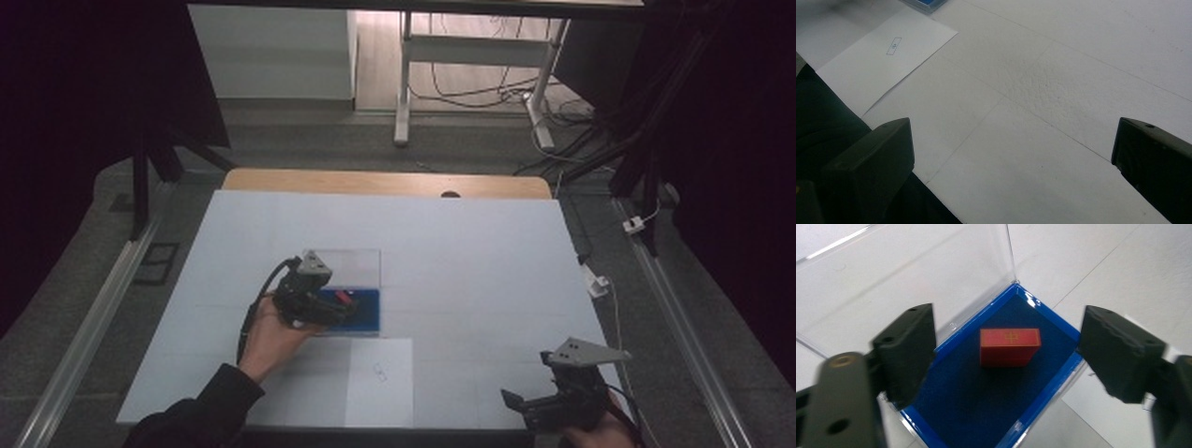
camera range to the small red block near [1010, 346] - 10.9 centimeters
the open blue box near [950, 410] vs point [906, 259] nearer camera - the open blue box near [950, 410]
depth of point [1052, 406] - 14.9 centimeters
